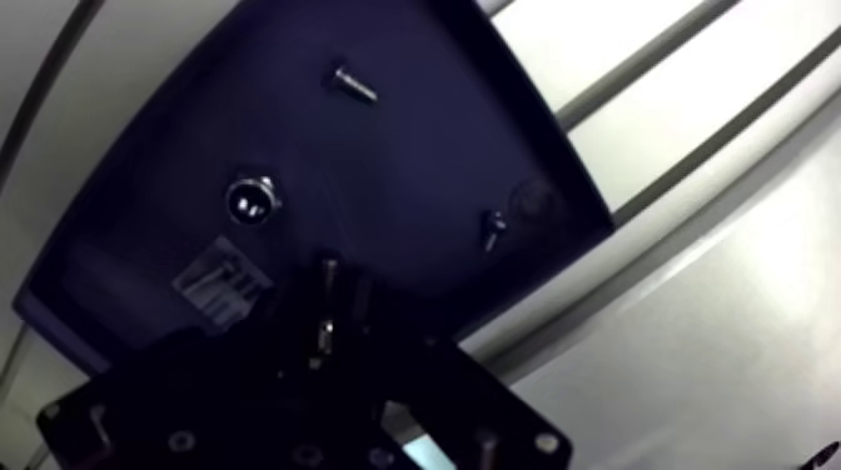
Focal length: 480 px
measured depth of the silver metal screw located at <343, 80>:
13.6 centimetres
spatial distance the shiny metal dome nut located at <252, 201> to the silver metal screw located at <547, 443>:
11.8 centimetres
